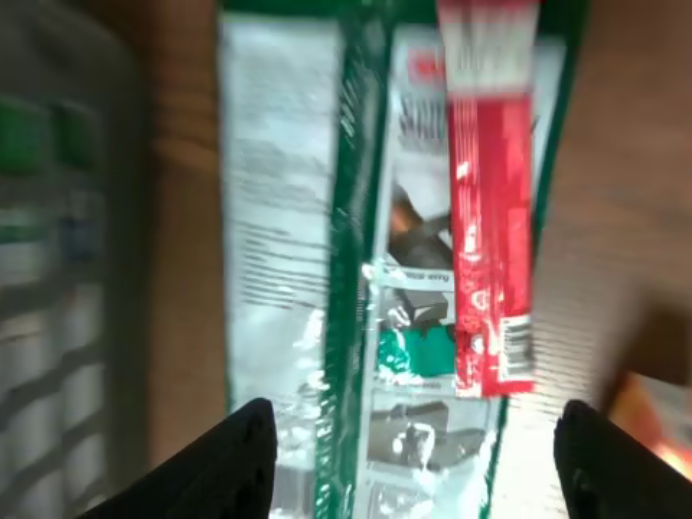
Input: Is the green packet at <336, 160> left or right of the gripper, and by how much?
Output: I'd say 28 mm to the left.
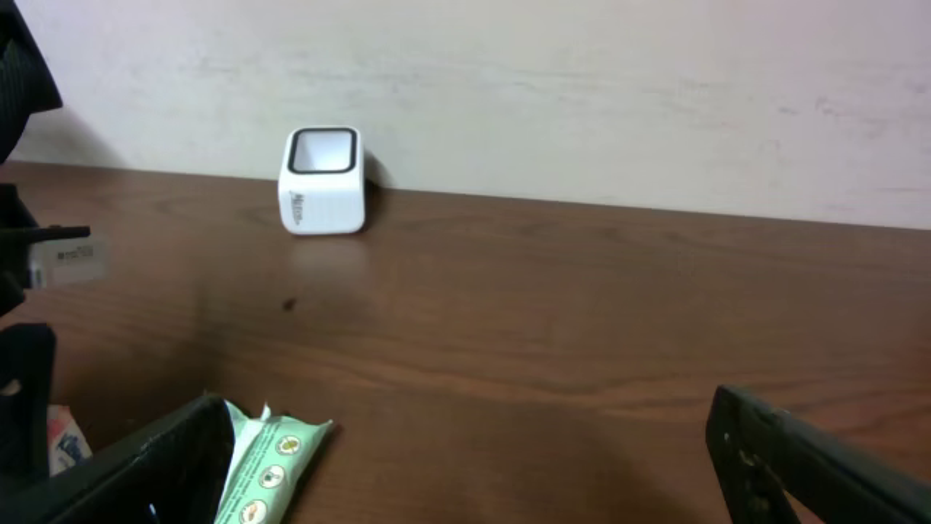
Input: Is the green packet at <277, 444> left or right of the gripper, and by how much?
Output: I'd say 99 mm to the left.
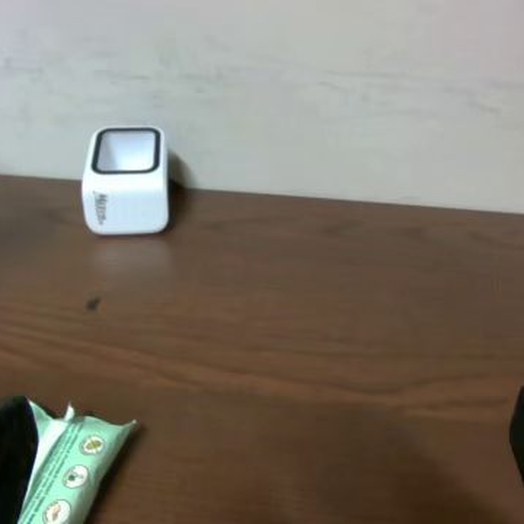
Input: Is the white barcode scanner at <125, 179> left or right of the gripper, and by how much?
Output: I'd say 146 mm to the left.
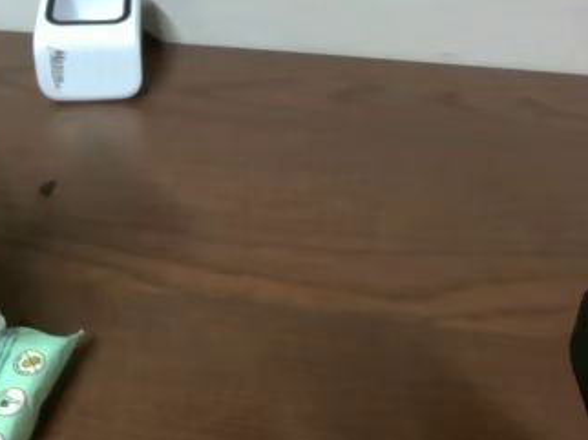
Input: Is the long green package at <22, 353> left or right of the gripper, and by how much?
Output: I'd say 104 mm to the left.
